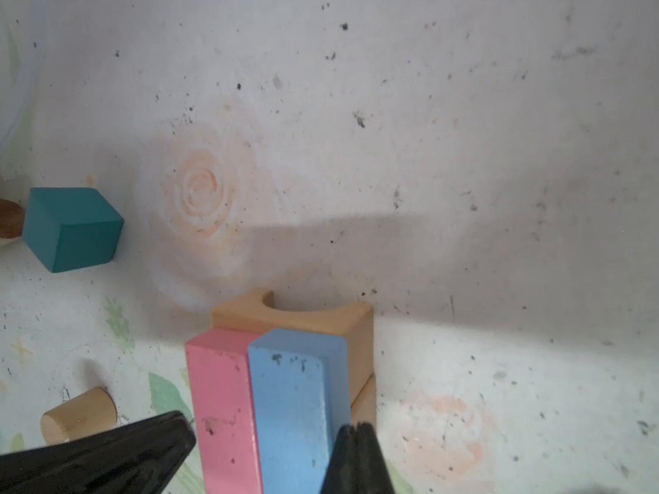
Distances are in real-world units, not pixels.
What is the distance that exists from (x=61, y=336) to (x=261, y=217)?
0.671 ft

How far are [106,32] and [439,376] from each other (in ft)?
0.727

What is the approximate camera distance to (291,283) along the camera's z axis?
0.146m

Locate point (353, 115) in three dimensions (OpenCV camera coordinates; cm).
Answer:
(1.0, -4.6, 12.2)

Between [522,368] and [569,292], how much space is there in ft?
0.098

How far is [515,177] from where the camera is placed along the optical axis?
0.326 feet

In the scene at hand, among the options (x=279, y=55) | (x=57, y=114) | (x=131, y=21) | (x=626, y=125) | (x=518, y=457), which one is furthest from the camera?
(x=57, y=114)

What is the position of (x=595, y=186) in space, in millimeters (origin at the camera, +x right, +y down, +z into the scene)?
(80, -17, 90)

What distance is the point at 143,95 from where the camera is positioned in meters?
0.171

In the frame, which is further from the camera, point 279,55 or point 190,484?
point 190,484

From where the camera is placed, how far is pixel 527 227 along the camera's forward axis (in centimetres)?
9.9

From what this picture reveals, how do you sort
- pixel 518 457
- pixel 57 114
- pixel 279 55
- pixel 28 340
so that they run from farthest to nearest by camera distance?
pixel 28 340
pixel 57 114
pixel 279 55
pixel 518 457

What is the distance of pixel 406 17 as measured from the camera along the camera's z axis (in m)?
0.108

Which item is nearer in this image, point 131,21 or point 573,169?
point 573,169

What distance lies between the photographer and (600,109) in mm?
87

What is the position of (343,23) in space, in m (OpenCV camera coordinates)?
(0.005, -0.075, 0.119)

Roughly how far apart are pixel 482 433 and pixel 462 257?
6.4 cm

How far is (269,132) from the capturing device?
0.458ft

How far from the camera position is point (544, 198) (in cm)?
9.6

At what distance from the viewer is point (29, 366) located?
279 millimetres

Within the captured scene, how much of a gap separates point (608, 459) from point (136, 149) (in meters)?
0.240
